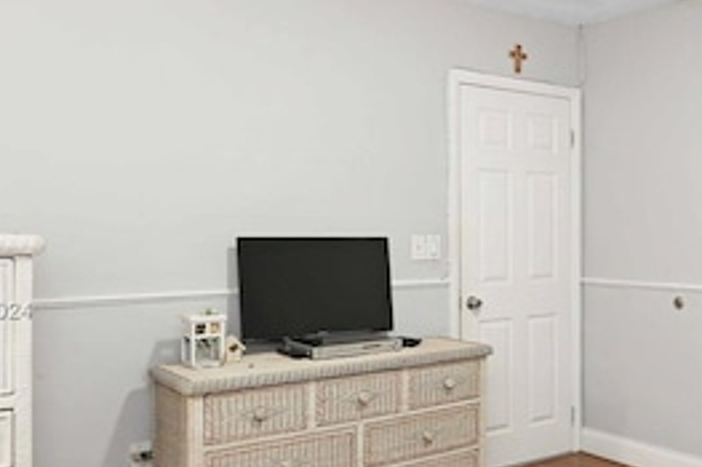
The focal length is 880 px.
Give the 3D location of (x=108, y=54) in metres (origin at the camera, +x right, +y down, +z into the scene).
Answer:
(-0.85, -0.64, 3.58)

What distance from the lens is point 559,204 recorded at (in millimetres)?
4693

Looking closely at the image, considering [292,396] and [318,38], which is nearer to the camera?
[292,396]

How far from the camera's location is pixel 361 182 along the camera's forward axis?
13.5 feet

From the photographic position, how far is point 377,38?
13.6ft

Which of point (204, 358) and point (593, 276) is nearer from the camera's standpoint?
point (204, 358)

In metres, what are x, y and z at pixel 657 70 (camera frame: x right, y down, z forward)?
(1.53, -0.82, 4.29)

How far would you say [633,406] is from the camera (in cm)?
440

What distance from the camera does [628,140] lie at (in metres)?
4.46

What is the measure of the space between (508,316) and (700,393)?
106 centimetres

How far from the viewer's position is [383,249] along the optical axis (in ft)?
13.2

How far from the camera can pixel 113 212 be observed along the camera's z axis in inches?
141

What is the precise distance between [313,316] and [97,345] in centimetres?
81

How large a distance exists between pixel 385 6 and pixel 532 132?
102 cm

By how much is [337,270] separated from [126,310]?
84cm

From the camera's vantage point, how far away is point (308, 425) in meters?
3.41

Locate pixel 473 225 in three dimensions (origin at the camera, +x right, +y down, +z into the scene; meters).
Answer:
(0.62, -0.04, 4.41)

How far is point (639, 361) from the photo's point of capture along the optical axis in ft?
14.3

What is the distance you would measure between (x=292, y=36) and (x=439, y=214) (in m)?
1.05

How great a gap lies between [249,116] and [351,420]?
1.31m
